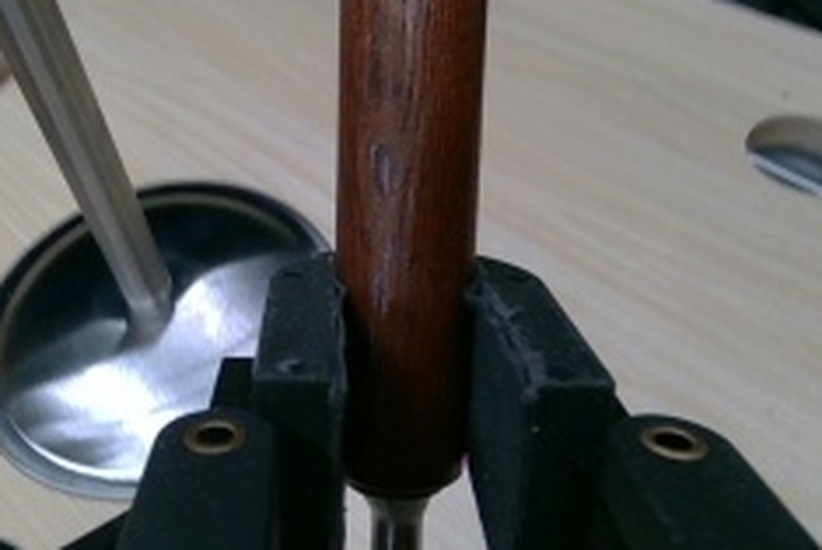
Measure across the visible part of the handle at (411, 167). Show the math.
Real size ≈ 1.5 cm
Opposite edges: (341, 166), (478, 168)
Size in the image = √((478 − 341)² + (168 − 166)²) = 137 px
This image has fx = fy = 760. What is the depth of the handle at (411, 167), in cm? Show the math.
Depth = focal length × real size ÷ size in the image = 760 × 1.5 ÷ 137 = 8.3 cm
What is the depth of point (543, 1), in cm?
40.8
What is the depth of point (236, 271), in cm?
30.5
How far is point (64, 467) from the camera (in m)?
0.264
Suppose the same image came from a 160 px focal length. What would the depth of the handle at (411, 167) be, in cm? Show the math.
Depth = focal length × real size ÷ size in the image = 160 × 1.5 ÷ 137 = 1.8 cm
